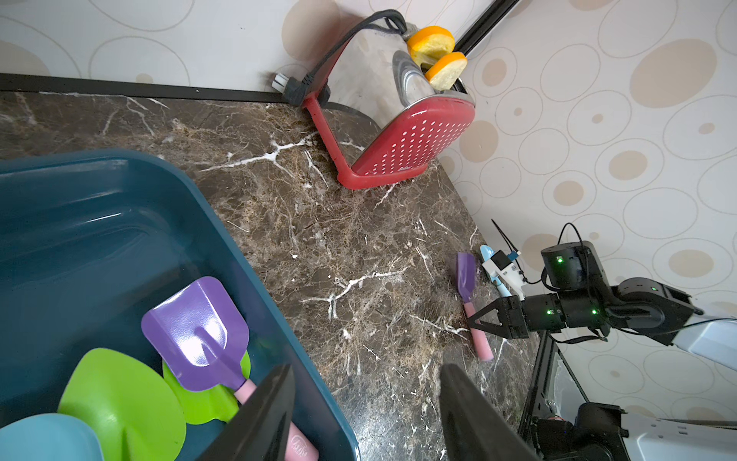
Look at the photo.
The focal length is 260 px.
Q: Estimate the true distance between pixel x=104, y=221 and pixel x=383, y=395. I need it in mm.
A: 365
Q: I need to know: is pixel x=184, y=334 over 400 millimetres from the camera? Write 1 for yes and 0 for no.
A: 0
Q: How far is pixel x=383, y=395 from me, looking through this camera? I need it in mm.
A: 351
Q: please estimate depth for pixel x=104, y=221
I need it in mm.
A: 242
